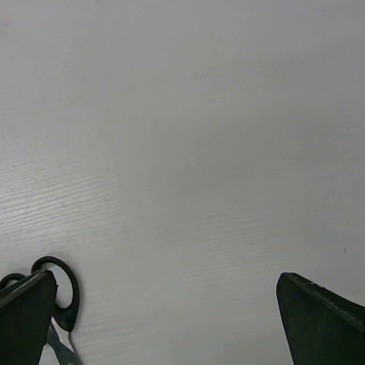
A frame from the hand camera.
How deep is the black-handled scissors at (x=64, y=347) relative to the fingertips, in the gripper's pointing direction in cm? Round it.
4 cm
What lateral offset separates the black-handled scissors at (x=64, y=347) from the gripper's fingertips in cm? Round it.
8 cm to the left
